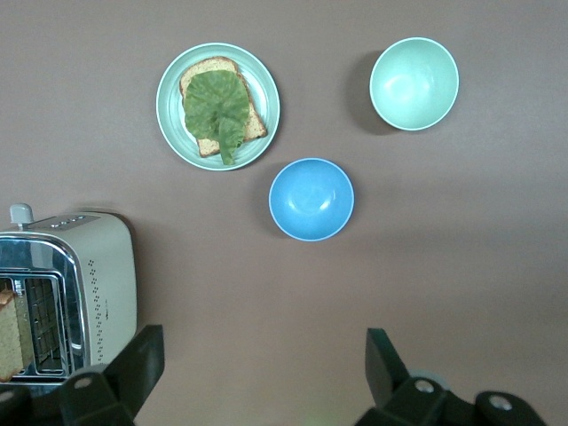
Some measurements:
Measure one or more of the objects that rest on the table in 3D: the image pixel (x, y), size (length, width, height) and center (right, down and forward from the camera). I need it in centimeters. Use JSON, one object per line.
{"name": "mint green bowl", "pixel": [414, 82], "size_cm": [13.3, 12.7, 4.9], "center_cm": [20.2, -20.1, 54.7]}
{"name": "mint green plate", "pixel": [169, 113], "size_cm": [19.8, 19.7, 2.0], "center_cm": [-10.8, -17.2, 57.0]}
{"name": "blue bowl", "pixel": [311, 199], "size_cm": [13.3, 13.3, 4.8], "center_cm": [4.4, -2.4, 58.0]}

